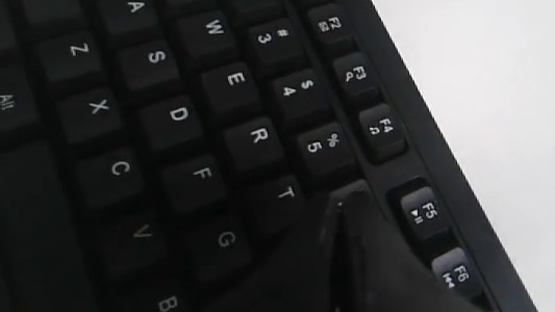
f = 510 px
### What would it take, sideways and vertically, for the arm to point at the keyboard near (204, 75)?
3.9 centimeters to the left, then 3.1 centimeters up

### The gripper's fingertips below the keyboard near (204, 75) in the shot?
yes

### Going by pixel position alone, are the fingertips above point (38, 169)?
no

